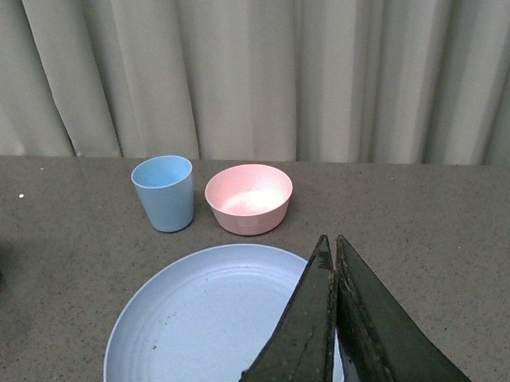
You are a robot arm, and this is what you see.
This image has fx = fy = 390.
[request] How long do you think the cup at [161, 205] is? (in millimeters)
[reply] ~101 millimetres.
